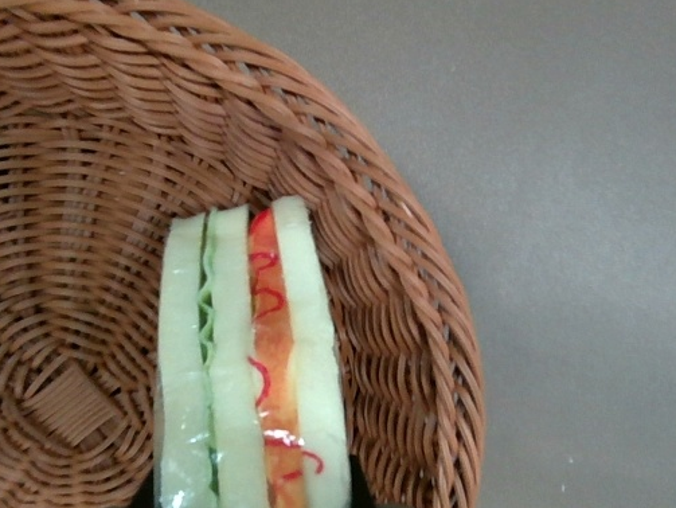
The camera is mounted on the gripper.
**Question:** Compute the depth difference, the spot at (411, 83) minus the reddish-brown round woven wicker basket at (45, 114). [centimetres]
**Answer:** 2.8cm

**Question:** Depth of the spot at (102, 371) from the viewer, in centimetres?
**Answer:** 20.4cm

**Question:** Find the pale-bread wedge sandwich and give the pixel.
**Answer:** (246, 385)

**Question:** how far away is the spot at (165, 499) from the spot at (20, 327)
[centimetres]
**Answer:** 11.4cm

